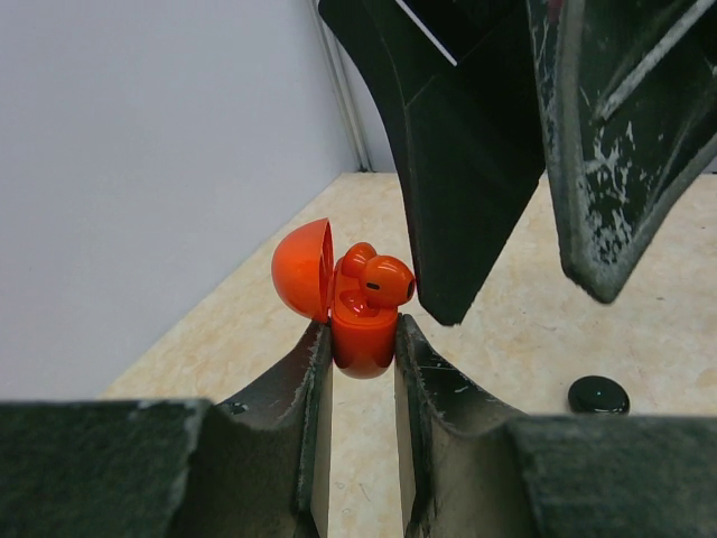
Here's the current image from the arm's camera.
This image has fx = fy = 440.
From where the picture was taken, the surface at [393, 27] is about 13.7 cm away.
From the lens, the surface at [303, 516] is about 7.5 cm away.
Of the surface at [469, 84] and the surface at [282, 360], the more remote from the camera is the surface at [469, 84].
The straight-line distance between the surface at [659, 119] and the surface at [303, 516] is 10.6 cm.
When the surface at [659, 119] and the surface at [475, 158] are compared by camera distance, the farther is the surface at [475, 158].
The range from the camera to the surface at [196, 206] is 68.8 cm.
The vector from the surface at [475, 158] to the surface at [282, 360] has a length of 8.6 cm.
